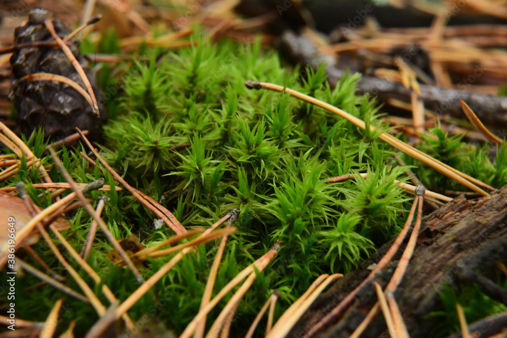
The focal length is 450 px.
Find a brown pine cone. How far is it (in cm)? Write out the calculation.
Location: (51, 94)
Endpoints: (29, 13), (69, 134)
Apparent span = √((69 − 29)² + (134 − 13)²) = 127 px
Real span ≈ 3.6 cm
Distance from the camera = focal length × real span / apparent span = 450 × 3.6 / 127 = 12.8 cm
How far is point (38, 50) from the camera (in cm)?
12.9
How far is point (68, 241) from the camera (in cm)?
10.3
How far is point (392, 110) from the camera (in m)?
0.164
